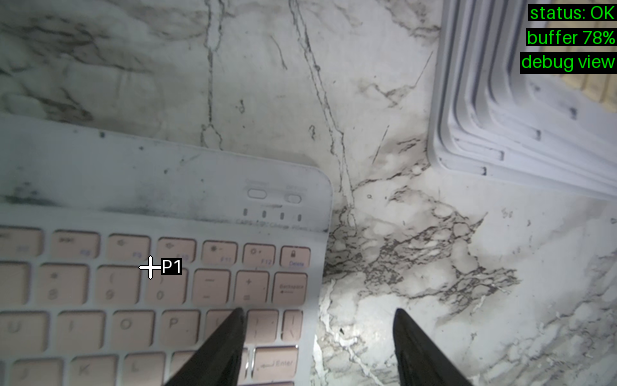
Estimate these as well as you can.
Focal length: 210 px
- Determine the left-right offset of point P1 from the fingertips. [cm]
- Left by 6.4 centimetres
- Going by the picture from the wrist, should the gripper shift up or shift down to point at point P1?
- Up
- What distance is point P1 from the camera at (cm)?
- 8.4 centimetres
